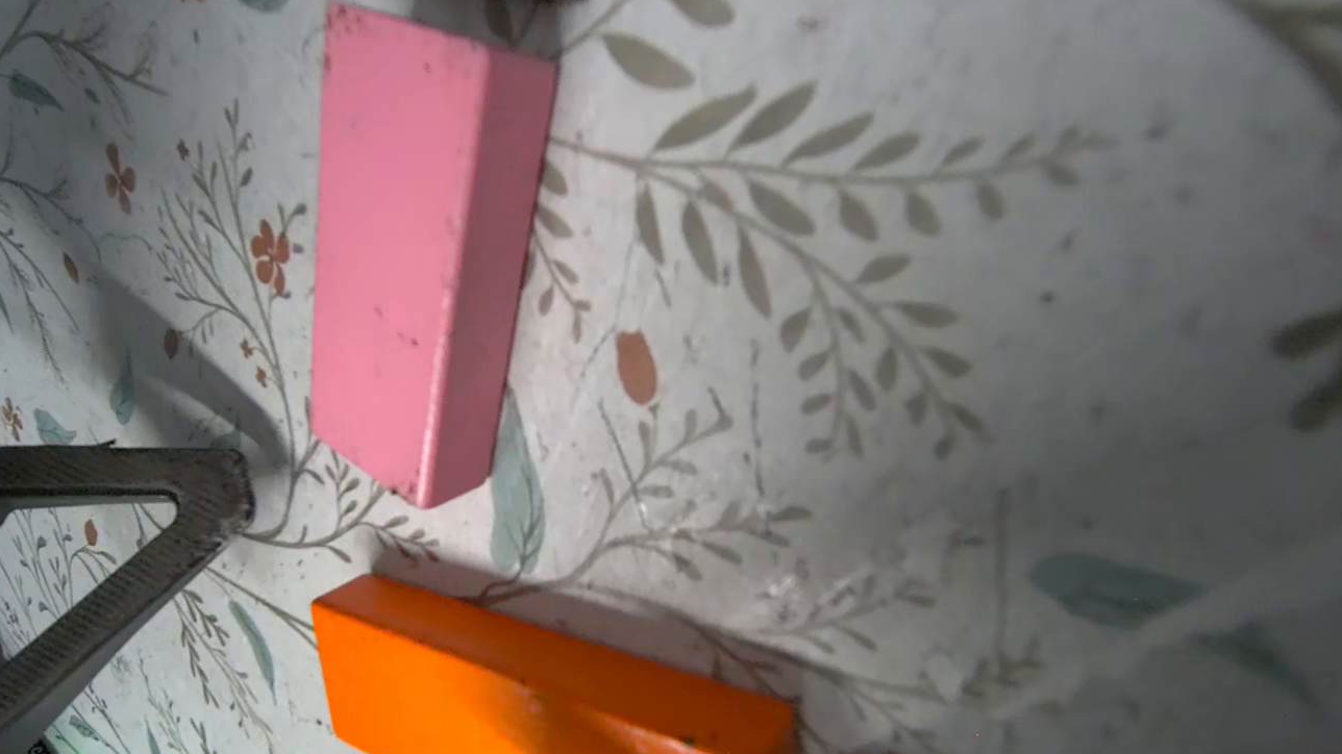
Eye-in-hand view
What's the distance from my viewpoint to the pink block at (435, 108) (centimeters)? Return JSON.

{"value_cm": 8.6}

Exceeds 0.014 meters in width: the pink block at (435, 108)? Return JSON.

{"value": true}

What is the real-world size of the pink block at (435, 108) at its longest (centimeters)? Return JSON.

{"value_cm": 5.9}

